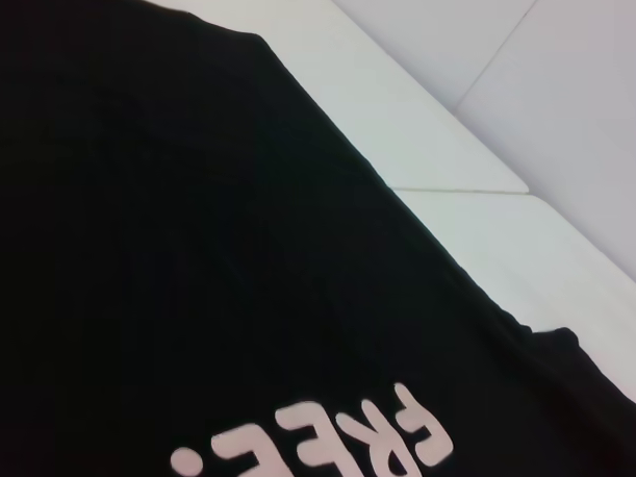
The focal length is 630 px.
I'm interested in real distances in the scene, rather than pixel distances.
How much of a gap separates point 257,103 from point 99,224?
267mm

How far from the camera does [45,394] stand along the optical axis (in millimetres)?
251

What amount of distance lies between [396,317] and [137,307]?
187 mm

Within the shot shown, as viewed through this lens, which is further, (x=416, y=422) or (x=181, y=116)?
(x=181, y=116)

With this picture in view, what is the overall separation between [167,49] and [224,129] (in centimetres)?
11.2

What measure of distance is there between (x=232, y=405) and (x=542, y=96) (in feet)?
2.36

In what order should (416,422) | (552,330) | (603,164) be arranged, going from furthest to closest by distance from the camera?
(603,164)
(552,330)
(416,422)

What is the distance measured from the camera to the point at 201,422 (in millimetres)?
282

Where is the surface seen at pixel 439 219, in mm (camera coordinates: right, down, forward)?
(118, -19, 615)

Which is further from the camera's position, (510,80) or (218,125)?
(510,80)

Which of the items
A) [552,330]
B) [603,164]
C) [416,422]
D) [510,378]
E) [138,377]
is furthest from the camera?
[603,164]

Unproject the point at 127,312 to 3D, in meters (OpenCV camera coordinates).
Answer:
(-0.092, 0.036, 0.306)

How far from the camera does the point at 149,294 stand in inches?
12.76

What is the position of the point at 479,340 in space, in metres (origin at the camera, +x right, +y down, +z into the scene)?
(0.117, 0.074, 0.461)

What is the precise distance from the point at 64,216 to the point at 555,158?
0.70 metres

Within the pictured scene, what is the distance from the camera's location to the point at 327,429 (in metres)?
0.32

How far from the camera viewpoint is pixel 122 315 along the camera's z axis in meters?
0.30

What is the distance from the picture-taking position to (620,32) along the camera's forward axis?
0.80 metres

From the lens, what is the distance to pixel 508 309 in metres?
0.54

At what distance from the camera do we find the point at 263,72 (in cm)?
64.1

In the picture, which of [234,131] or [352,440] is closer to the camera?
[352,440]

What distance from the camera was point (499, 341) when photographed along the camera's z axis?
0.47 metres

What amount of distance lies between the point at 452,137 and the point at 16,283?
0.67 metres
